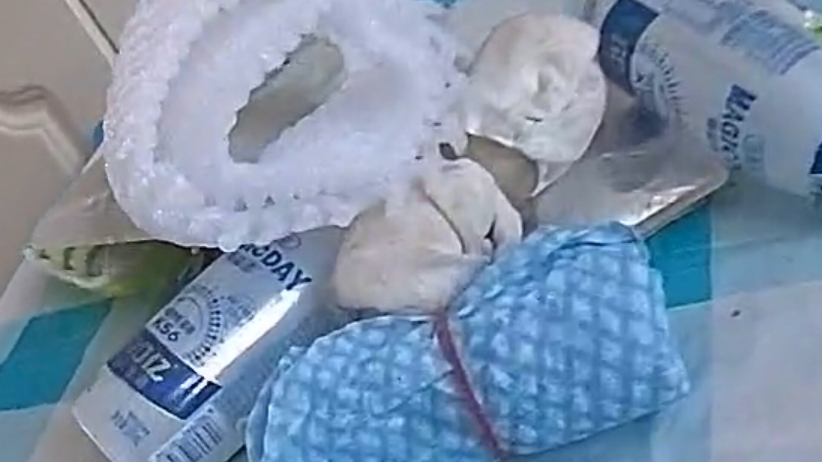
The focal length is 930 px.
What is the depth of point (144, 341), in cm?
23.6
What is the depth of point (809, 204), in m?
0.224
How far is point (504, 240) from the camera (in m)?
0.212
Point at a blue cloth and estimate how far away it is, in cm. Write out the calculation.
Pixel: (561, 338)
Edge pixels: (250, 443), (664, 301)
Apparent span = √((664 - 250)² + (443 - 301)²) = 438 px
Actual span ≈ 9.3 cm
Distance = focal length · actual span / apparent span = 930 · 9.3 / 438 = 19.7 cm
